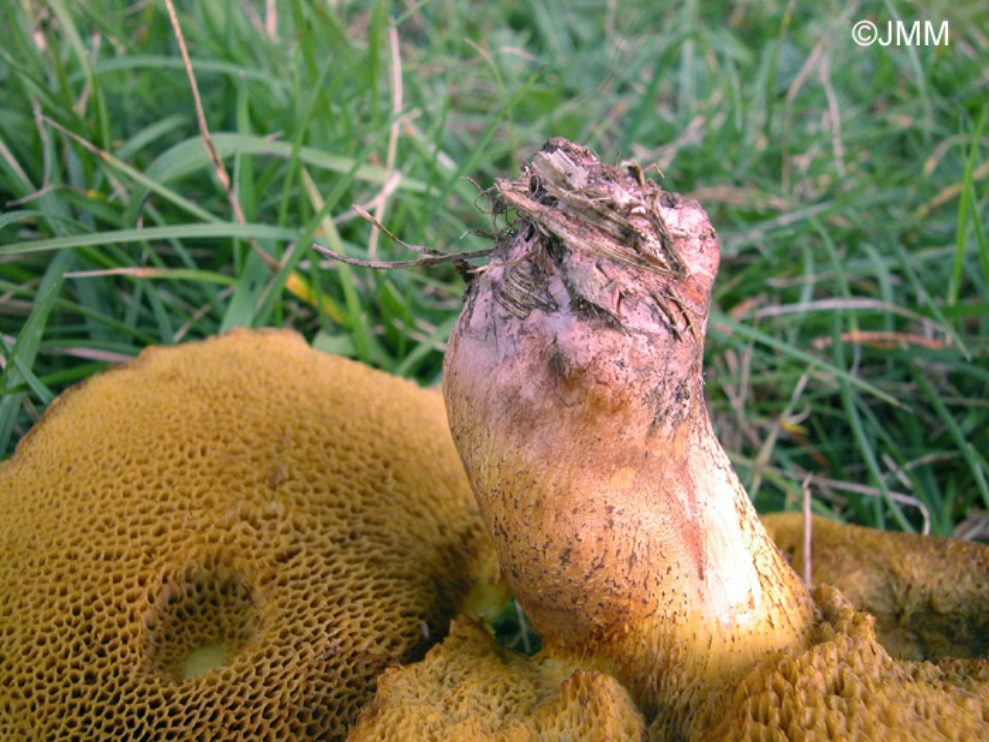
Input: What does the mushroom stem measure across (centimeters)? Answer in a sentence.
Output: A grasp on the mushroom stem requires a jaw opening of about 3 centimeters.
Input: The mushroom stem: how long (centimeters)? Answer in a sentence.
Output: In real life, the mushroom stem is about 6 centimeters long.
